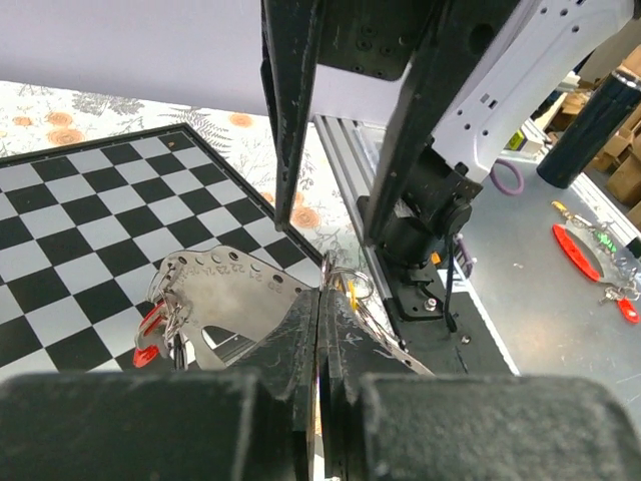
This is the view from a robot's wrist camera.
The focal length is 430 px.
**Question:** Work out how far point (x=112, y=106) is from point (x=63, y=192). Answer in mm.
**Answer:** 209 millimetres.

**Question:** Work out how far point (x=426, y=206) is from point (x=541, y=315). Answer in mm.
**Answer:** 240 millimetres.

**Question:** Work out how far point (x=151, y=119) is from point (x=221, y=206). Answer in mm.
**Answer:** 209 millimetres.

